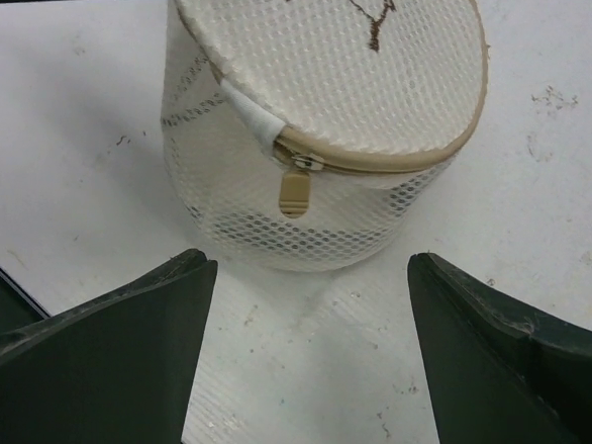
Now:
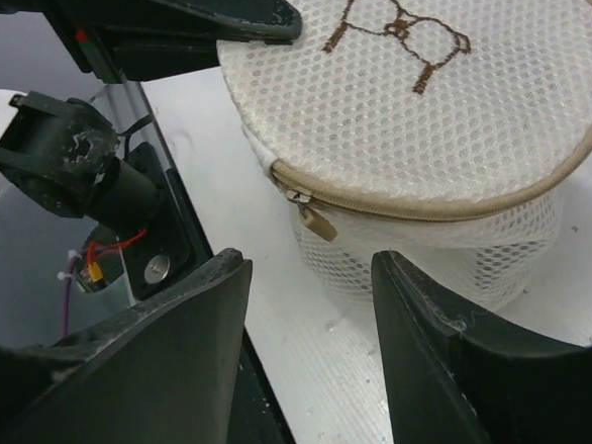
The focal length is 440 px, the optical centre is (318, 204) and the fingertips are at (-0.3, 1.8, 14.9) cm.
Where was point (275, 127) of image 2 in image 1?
[276, 88]
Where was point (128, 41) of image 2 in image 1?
out of view
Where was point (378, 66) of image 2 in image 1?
[336, 19]
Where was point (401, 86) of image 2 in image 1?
[361, 42]
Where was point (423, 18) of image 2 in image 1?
out of view
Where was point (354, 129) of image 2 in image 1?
[339, 88]
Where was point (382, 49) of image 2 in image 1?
[334, 0]
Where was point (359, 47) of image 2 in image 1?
out of view
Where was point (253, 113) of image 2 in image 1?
[247, 70]
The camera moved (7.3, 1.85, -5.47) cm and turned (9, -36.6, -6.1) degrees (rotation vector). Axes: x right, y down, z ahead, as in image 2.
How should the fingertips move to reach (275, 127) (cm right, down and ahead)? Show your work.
Match in image 1: (276, 88)
Lens distortion: small
With the camera's turn undone = (276, 88) rotated by (-9, 36.6, 6.1) degrees = (592, 161)
Disparity in x = 592 - 275 = 317 px
Pixels from centre = 592 - 318 = 274 px
Depth = (focal length * move right - pixels from centre * move ahead) / disparity = (440 * 7.3 - 274 * (-5.47)) / 317 = (3212 - (-1498.78)) / 317 = 4710.78 / 317 = 14.9 cm
Right of the camera = (x - centre x) * depth / focal length = (275 - 318) * 14.9 / 440 = -1.5 cm
Down from the camera = (y - centre y) * depth / focal length = (127 - 204) * 14.9 / 440 = -2.6 cm
Offset = (right, down, depth) - fingertips = (-1.5, -2.6, 14.9) - (-0.3, 1.8, 14.9) = (-1.2, -4.4, 0.0) cm
Between the fingers? no
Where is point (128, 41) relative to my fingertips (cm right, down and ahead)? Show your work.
Match in image 1: out of view, so can't triangulate
Depth by eye ~ 17.9 cm
Right of the camera = (x - centre x) * depth / focal length = (128 - 318) * 17.9 / 440 = -7.7 cm
Down from the camera = (y - centre y) * depth / focal length = (41 - 204) * 17.9 / 440 = -6.6 cm
Offset = (right, down, depth) - fingertips = (-7.7, -6.6, 17.9) - (-0.3, 1.8, 14.9) = (-7.4, -8.4, 3.0) cm
Between the fingers? no
